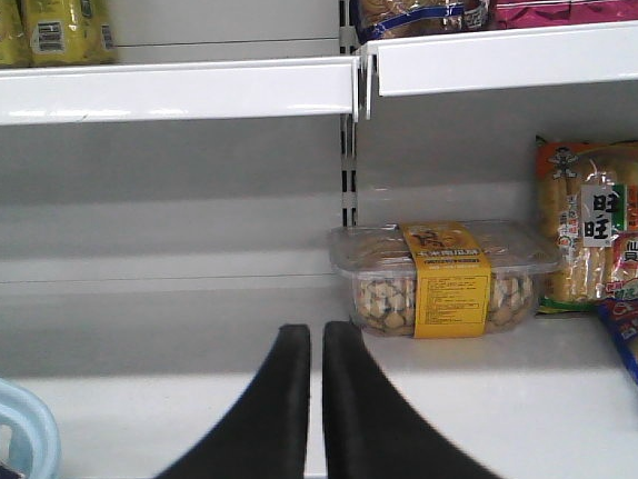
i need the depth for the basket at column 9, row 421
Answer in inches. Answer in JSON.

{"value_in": 14.4}

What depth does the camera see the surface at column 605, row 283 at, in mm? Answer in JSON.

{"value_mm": 628}

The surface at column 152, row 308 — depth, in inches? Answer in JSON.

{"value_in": 27.8}

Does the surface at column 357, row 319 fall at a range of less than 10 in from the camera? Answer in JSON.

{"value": false}

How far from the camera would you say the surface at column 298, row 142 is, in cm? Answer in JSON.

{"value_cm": 67.9}

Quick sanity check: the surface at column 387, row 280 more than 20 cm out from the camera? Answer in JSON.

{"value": true}

